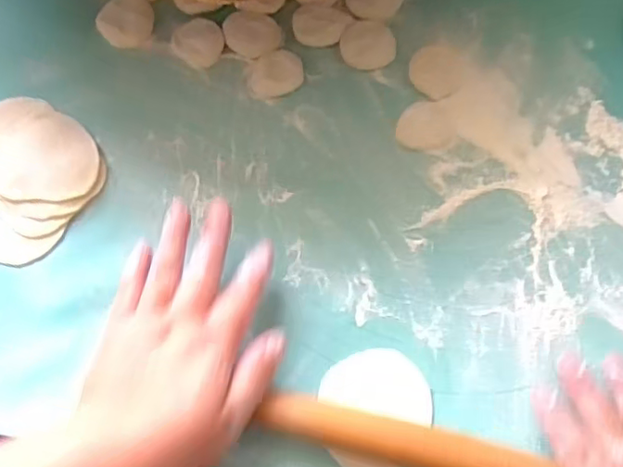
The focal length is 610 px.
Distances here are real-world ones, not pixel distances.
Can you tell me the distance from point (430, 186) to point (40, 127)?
0.855ft

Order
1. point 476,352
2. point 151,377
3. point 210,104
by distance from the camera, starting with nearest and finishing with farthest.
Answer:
1. point 151,377
2. point 476,352
3. point 210,104

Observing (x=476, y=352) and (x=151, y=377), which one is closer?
(x=151, y=377)

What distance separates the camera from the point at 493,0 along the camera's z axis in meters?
0.458

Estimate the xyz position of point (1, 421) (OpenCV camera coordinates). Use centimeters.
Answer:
(-17.8, 10.8, 34.5)

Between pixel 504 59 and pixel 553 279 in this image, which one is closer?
pixel 553 279

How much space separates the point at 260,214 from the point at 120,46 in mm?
154

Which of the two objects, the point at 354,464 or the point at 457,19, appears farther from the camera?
the point at 457,19

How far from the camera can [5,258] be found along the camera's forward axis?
1.218ft

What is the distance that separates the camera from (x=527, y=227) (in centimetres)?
39.8

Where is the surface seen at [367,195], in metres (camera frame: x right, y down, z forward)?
(0.037, -0.025, 0.402)

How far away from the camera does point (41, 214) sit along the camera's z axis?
38.0cm

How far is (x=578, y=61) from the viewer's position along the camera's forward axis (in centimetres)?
44.6

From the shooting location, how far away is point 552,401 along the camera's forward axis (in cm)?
34.0

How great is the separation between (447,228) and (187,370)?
18.9cm

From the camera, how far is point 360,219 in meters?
0.395

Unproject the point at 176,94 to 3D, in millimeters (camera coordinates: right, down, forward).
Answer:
(-93, -96, 418)

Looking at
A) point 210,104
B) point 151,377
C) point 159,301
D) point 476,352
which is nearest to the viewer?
point 151,377

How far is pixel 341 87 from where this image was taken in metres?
0.430

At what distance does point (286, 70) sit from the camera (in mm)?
423

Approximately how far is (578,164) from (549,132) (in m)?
0.029

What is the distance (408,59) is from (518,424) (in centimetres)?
25.1

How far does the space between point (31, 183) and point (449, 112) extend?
279 millimetres
